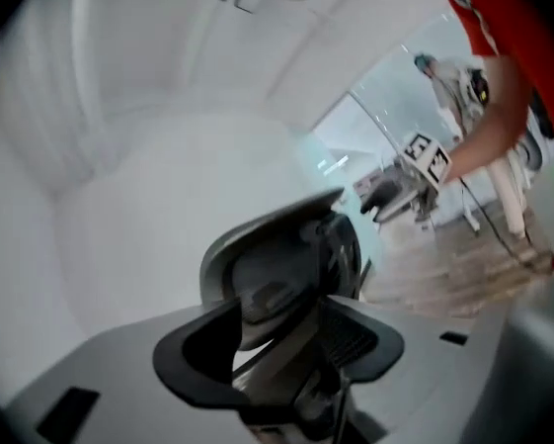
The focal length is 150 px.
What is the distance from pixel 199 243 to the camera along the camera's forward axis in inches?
38.02

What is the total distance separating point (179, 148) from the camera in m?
1.188

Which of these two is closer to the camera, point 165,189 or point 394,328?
point 394,328

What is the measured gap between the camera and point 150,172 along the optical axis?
0.970m

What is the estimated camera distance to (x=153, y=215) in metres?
0.873

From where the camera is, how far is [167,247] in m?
0.840

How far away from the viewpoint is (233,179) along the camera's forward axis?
1351mm

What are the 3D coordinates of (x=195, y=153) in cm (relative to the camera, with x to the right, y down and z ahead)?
(-77.3, -64.8, 125.3)

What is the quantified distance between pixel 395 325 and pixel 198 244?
1094 millimetres

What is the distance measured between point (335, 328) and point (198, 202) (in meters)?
1.229

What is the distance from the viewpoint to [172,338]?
42mm

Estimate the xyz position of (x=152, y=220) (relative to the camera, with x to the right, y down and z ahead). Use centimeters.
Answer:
(-85.2, -2.1, 85.7)

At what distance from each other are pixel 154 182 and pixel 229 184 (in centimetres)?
62.4

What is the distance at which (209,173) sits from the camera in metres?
1.246

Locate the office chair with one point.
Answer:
[282, 264]

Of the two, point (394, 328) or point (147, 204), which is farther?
point (147, 204)

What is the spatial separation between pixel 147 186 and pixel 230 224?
28.39 inches
